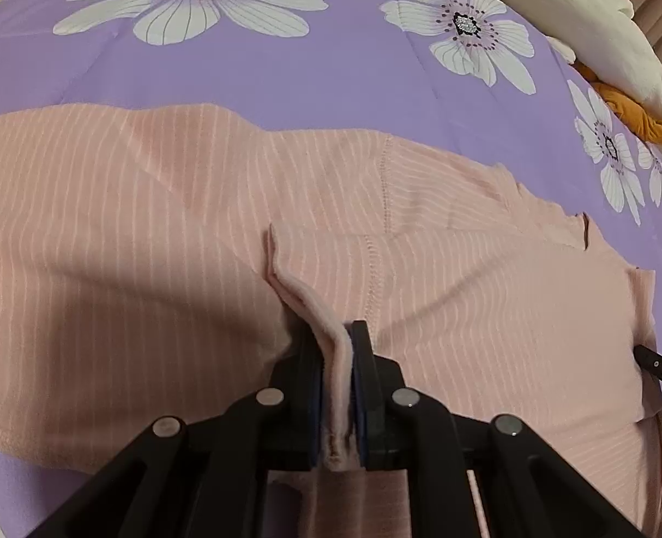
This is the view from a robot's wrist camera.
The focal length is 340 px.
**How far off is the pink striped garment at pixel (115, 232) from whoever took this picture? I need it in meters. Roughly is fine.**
approximately 0.09 m

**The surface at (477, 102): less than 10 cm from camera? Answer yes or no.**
no

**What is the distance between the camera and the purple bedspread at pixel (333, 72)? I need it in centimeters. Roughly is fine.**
approximately 20 cm

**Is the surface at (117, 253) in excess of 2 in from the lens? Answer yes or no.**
yes

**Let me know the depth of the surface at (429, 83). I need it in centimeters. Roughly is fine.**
approximately 24 cm

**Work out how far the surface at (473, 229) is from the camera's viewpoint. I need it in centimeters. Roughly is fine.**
approximately 16 cm

